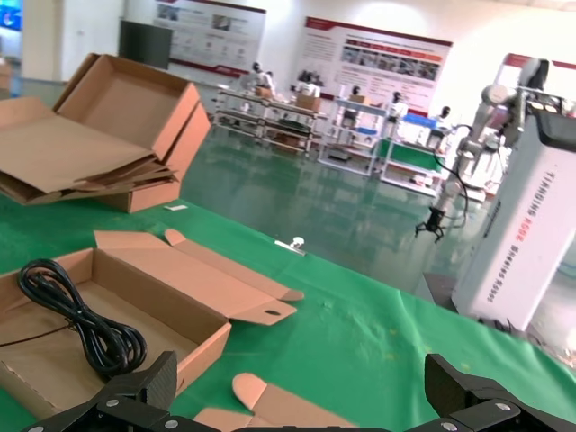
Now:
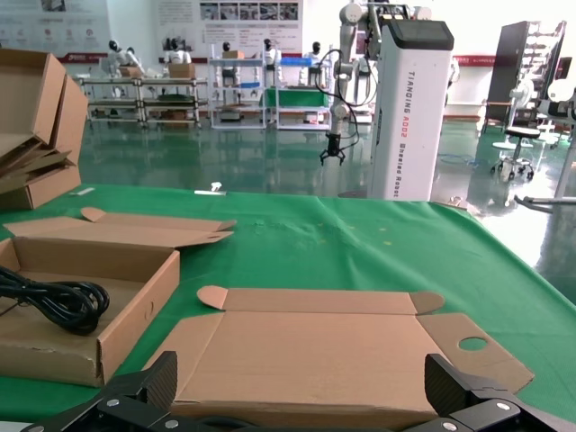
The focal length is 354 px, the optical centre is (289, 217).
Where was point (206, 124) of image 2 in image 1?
[314, 156]
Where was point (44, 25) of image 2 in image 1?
[208, 39]
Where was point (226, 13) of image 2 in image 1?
[365, 60]
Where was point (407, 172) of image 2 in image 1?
[511, 280]
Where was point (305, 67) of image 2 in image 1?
[428, 128]
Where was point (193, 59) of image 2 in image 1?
[322, 94]
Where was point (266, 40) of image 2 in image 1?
[396, 93]
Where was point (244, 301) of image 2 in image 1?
[278, 409]
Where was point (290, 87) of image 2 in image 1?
[406, 143]
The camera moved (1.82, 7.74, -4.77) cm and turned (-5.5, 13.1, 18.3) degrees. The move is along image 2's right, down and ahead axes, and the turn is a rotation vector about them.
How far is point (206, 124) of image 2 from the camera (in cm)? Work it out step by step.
In image 1: (314, 156)
Lens distortion: small
With the camera's turn undone = (314, 156) rotated by (5.5, -13.1, -18.3) degrees = (207, 128)
Disparity in y = 128 - 124 = 4 px, too small to triangulate
Depth by eye ~ 578.7 cm
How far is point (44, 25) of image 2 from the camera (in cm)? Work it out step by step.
In image 1: (208, 39)
Lens distortion: small
With the camera's turn undone = (208, 39) rotated by (5.5, -13.1, -18.3) degrees = (41, 27)
Disparity in x = 41 - 44 = -3 px, too small to triangulate
Depth by eye ~ 556.0 cm
